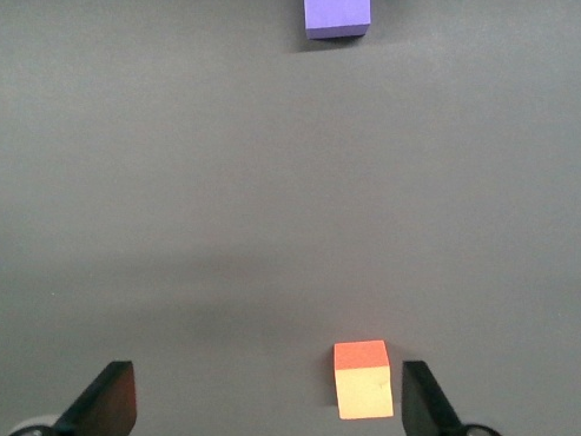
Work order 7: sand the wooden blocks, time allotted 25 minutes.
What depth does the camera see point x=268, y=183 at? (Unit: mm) roughly 525 millimetres
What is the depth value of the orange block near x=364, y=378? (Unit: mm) roughly 502 millimetres
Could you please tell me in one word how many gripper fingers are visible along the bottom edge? Two
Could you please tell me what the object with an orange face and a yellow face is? A small block
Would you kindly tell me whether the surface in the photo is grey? Yes, the surface is grey.
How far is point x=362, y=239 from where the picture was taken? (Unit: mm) roughly 531 millimetres
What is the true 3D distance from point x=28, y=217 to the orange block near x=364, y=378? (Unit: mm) roughly 446 millimetres
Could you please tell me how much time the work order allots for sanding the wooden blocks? 25 minutes
